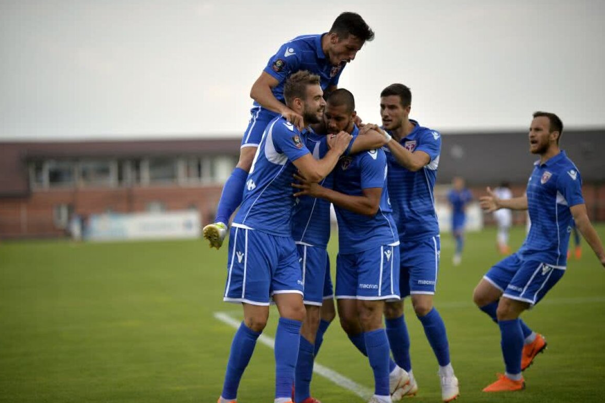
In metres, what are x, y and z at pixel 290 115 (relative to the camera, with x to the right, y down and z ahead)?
(-0.09, -0.68, 6.67)

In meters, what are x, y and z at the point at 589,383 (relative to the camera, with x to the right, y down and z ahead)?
(2.77, 1.75, 8.09)

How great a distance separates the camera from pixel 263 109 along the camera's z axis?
744 cm

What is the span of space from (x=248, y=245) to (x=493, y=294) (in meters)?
3.02

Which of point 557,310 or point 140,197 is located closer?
point 557,310

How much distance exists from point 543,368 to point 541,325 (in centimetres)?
321

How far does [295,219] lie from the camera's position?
284 inches

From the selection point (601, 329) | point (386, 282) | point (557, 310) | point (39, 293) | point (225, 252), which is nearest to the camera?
point (386, 282)

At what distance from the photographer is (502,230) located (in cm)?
2911

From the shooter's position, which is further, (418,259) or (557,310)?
(557,310)

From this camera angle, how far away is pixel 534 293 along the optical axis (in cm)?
809

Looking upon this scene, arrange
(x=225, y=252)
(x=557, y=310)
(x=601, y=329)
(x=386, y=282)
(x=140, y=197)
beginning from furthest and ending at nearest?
(x=140, y=197) → (x=225, y=252) → (x=557, y=310) → (x=601, y=329) → (x=386, y=282)

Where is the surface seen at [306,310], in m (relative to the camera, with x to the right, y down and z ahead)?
(0.03, 0.94, 7.27)

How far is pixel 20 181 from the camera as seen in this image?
66429 millimetres

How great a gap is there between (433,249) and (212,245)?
2.22 meters

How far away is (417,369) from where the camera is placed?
9.34 m

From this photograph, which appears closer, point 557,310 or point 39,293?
point 557,310

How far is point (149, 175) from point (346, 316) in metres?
62.8

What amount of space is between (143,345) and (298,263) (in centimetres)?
500

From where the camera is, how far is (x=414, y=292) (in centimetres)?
777

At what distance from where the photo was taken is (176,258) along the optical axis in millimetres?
29888

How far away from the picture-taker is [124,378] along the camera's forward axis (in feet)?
29.1

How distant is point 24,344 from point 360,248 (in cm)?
609
